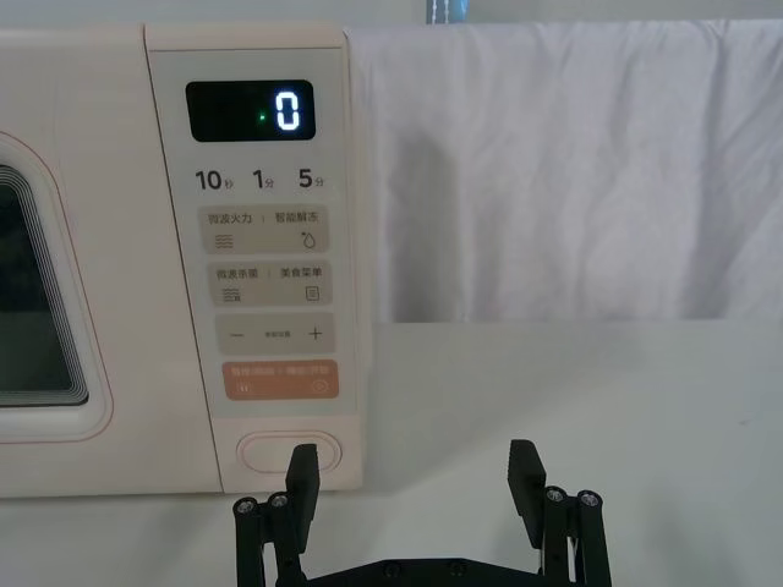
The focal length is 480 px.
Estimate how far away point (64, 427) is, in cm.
25.8
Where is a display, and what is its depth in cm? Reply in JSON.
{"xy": [264, 109], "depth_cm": 20.1}
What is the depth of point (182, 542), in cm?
26.0
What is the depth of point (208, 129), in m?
0.20
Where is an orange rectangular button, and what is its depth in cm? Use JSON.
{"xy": [257, 379], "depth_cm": 24.8}
